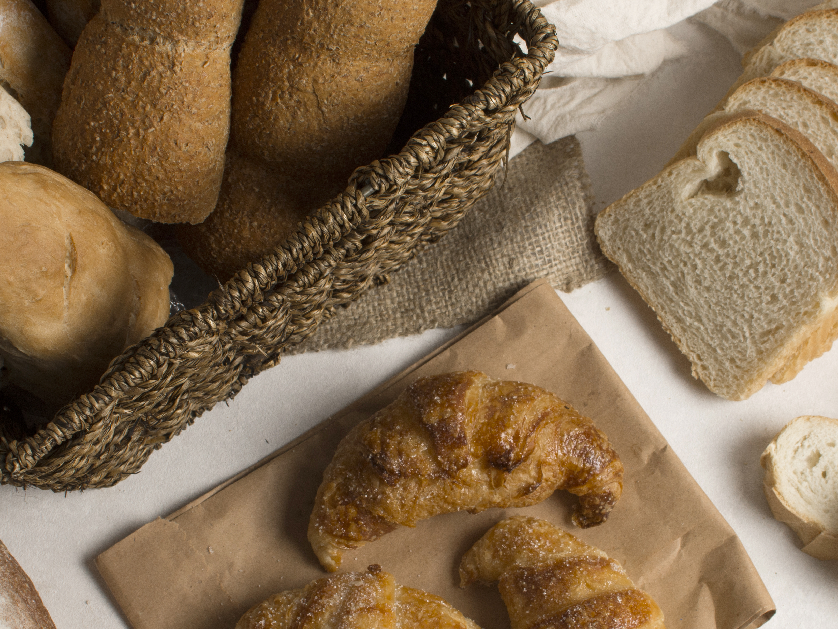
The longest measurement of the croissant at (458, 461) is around 5in.
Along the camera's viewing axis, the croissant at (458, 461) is 20in out.
